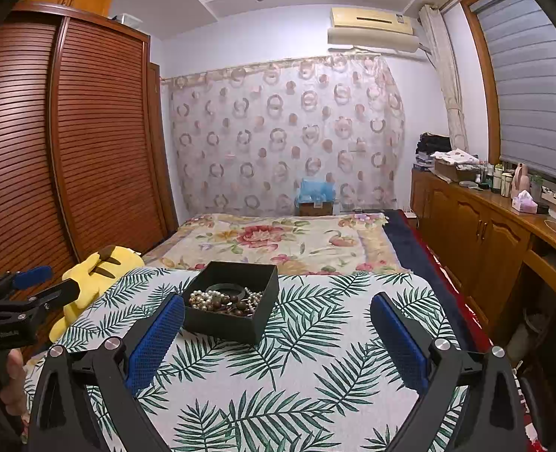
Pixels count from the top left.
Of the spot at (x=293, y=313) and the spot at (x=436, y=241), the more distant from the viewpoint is the spot at (x=436, y=241).
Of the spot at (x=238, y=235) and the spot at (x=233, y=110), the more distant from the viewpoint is the spot at (x=233, y=110).
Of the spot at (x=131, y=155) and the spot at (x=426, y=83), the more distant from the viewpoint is the spot at (x=426, y=83).
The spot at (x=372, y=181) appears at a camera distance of 2.04 metres.
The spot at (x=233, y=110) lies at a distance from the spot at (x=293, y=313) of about 2.11 metres.
